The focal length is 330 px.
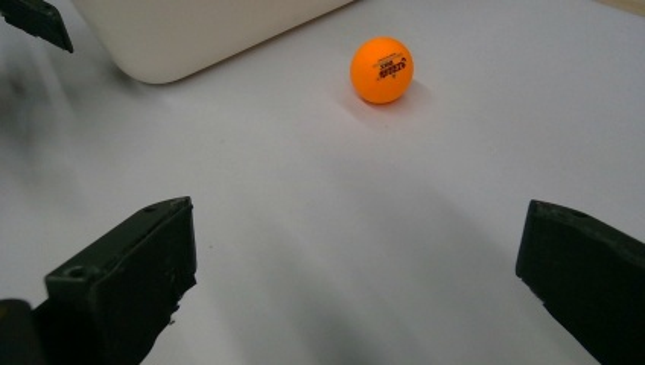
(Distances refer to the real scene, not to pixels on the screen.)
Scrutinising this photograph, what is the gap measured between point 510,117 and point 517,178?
0.160 ft

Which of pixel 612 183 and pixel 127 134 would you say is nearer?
pixel 612 183

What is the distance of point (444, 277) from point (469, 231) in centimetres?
2.8

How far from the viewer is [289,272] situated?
0.158 meters

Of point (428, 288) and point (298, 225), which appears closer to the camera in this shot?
point (428, 288)

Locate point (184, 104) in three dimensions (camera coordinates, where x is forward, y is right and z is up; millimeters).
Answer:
(236, -98, 56)

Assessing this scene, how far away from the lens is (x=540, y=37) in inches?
10.17

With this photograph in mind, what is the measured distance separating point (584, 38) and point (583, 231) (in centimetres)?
26.1

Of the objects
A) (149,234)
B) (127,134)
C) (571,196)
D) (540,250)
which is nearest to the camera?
(149,234)

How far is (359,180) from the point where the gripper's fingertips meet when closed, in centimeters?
7.6

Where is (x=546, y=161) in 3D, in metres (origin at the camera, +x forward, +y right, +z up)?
(0.185, 0.127, 0.011)

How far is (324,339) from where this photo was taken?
5.49 inches

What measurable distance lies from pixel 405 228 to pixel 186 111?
6.62 inches

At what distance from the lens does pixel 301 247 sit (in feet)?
0.542

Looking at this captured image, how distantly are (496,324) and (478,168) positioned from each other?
3.34 inches

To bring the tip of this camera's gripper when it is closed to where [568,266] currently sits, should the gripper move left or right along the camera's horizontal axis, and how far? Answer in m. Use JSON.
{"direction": "right", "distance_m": 0.049}

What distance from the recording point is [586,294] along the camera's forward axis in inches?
2.87

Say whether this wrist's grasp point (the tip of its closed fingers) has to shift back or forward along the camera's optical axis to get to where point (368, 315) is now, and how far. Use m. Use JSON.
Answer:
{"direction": "forward", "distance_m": 0.031}

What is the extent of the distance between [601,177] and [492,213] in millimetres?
67

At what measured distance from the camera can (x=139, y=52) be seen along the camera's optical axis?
21.6cm

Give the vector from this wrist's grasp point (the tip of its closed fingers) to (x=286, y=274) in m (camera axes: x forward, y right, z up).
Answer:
(0.045, -0.026, -0.037)

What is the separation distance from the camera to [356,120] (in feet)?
0.705

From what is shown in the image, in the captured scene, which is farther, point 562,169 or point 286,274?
point 562,169

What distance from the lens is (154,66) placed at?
0.744ft

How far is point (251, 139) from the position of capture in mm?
212

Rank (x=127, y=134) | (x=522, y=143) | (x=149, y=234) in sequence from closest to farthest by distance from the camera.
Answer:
(x=149, y=234), (x=522, y=143), (x=127, y=134)

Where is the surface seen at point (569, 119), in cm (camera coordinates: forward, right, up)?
(20.3, 15.3, 3.9)
